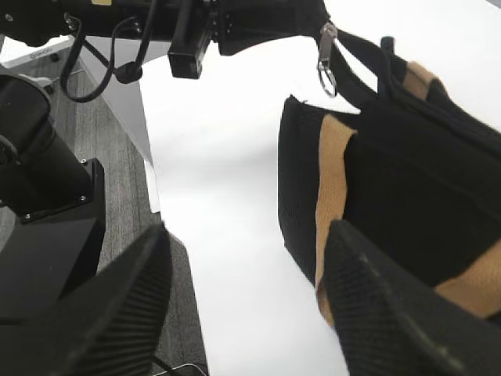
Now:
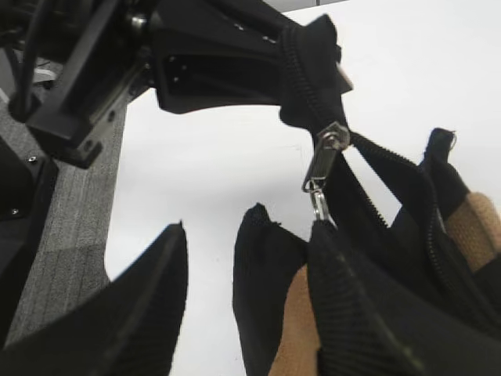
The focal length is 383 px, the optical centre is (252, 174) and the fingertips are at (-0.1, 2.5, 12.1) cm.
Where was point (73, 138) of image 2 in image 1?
[194, 55]
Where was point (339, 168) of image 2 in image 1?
[334, 53]
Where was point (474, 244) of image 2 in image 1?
[418, 90]
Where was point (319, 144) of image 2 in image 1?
[322, 37]
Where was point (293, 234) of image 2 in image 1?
[315, 106]
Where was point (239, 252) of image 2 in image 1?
[283, 129]
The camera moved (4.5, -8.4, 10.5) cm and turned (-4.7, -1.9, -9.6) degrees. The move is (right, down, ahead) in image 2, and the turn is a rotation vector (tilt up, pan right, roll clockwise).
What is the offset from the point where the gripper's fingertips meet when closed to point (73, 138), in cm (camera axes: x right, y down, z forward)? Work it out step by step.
Match in image 1: (194, 55)
Lens distortion: small
With the camera's turn undone = (194, 55) rotated by (4.7, 1.9, 9.6) degrees = (229, 13)
Parallax in x = 229 - 73 = 156 px
Pixels from centre = 229 - 252 = -23 px
Depth = (focal length · move right - pixels from centre · move ahead) / parallax = (383 · 4.5 - (-23) · 10.5) / 156 = (1723.5 - (-241.5)) / 156 = 1965 / 156 = 12.6 cm
Right of the camera = (x - centre x) · depth / focal length = (73 - 252) · 12.6 / 383 = -5.9 cm
Down from the camera = (y - centre y) · depth / focal length = (138 - 174) · 12.6 / 383 = -1.2 cm
From the fingertips = (right, down, depth) - fingertips = (-5.9, -1.2, 12.6) - (-0.1, 2.5, 12.1) = (-5.8, -3.7, 0.5) cm
Between the fingers? no
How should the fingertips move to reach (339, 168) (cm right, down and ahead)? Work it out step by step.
Match in image 1: (334, 53)
Lens distortion: small
With the camera's turn undone = (334, 53) rotated by (4.7, 1.9, 9.6) degrees = (372, 34)
Parallax in y = 34 - 168 = -134 px
Pixels from centre = 34 - 174 = -140 px
Depth = (focal length · move down - pixels from centre · move ahead) / parallax = (383 · (-8.4) - (-140) · 10.5) / (-134) = (-3217.2 - (-1470)) / (-134) = -1747.2 / (-134) = 13.0 cm
Right of the camera = (x - centre x) · depth / focal length = (339 - 252) · 13.0 / 383 = 3.0 cm
Down from the camera = (y - centre y) · depth / focal length = (168 - 174) · 13.0 / 383 = -0.2 cm
From the fingertips = (right, down, depth) - fingertips = (3.0, -0.2, 13.0) - (-0.1, 2.5, 12.1) = (3.1, -2.7, 0.9) cm
Between the fingers? no
